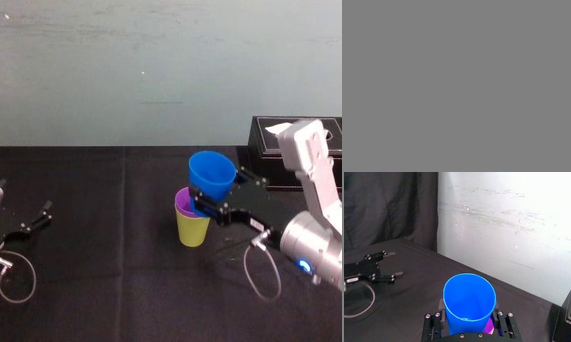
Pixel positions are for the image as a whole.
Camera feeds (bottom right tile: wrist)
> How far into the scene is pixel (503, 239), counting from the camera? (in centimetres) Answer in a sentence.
Pixel (503, 239) lies at roughly 73.6 cm from the camera.
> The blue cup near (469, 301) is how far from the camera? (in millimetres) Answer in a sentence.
The z-distance from the camera to the blue cup near (469, 301) is 190 mm.
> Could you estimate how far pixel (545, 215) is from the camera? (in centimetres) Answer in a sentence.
Along the camera's viewing axis, pixel (545, 215) is 57.9 cm out.
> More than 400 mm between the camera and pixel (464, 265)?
yes
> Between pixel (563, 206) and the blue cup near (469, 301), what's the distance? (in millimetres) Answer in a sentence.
The direct distance between pixel (563, 206) and the blue cup near (469, 301) works out to 579 mm.
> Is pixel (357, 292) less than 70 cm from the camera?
yes
